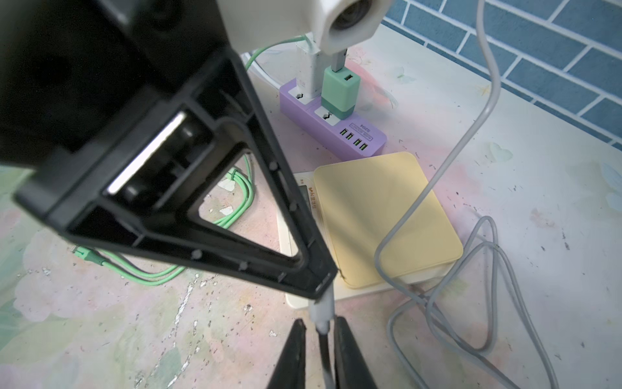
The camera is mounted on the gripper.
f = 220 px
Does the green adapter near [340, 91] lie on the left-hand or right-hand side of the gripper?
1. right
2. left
1.
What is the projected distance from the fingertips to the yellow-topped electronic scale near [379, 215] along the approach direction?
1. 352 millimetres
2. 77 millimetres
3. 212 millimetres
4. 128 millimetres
4.
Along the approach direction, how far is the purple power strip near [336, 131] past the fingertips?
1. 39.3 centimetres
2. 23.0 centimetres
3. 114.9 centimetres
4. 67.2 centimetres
2.
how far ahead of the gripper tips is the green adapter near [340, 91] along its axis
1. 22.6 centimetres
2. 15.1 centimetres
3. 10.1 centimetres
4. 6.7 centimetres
1.
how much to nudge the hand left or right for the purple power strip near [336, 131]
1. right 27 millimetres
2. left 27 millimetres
1.
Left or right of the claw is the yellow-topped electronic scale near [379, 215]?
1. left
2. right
2.
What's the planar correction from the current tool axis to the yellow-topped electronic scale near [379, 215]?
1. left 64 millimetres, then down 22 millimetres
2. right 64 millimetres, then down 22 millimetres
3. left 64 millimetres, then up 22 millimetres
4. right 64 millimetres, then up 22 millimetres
2.
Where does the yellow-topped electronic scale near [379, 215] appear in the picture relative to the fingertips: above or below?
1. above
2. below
1.
